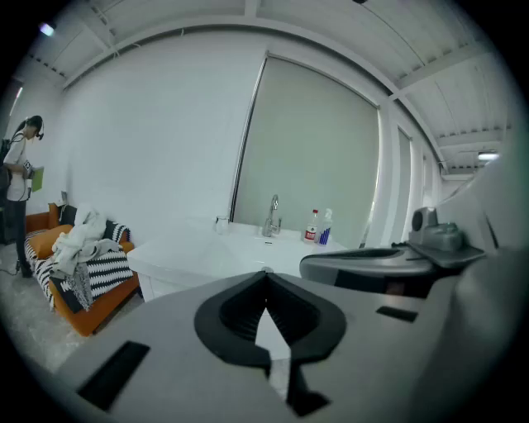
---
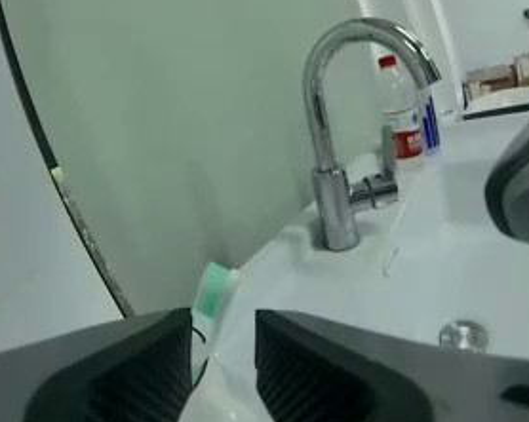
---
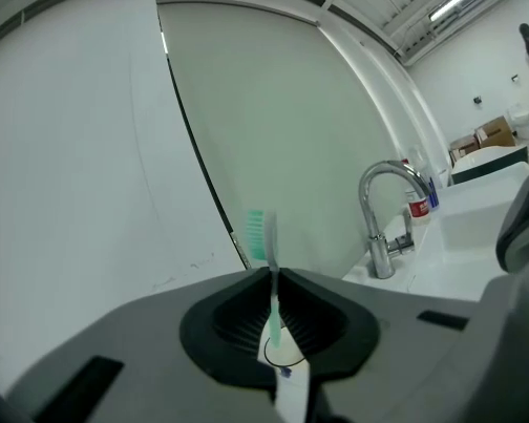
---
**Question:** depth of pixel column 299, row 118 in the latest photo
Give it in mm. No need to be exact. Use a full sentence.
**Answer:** The distance from the camera to pixel column 299, row 118 in the latest photo comes out to 602 millimeters.

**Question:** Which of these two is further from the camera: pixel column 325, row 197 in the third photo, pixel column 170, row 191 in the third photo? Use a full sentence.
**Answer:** Depth comparison of pixel column 325, row 197 in the third photo and pixel column 170, row 191 in the third photo: the farther is pixel column 325, row 197 in the third photo.

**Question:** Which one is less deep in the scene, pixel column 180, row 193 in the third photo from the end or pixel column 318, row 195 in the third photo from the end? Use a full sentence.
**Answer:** Of pixel column 180, row 193 in the third photo from the end and pixel column 318, row 195 in the third photo from the end, nearest the camera position is pixel column 180, row 193 in the third photo from the end.

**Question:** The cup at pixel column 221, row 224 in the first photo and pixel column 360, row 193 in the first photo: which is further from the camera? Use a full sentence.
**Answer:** Of the cup at pixel column 221, row 224 in the first photo and pixel column 360, row 193 in the first photo, the one sitting further away is pixel column 360, row 193 in the first photo.

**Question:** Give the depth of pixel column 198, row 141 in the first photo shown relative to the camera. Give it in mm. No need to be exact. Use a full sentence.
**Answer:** The picture puts pixel column 198, row 141 in the first photo shown at a depth of 677 millimeters.

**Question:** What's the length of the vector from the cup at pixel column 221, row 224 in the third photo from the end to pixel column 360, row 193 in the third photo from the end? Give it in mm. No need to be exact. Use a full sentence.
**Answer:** The Euclidean distance from the cup at pixel column 221, row 224 in the third photo from the end to pixel column 360, row 193 in the third photo from the end measures 1407 millimeters.

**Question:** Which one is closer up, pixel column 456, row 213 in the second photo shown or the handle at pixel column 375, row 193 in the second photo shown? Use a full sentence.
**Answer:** The nearer to the camera, of pixel column 456, row 213 in the second photo shown and the handle at pixel column 375, row 193 in the second photo shown, is the handle at pixel column 375, row 193 in the second photo shown.

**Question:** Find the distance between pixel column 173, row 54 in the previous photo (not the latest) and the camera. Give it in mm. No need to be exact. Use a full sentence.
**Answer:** Pixel column 173, row 54 in the previous photo (not the latest) is at a depth of 438 millimeters.

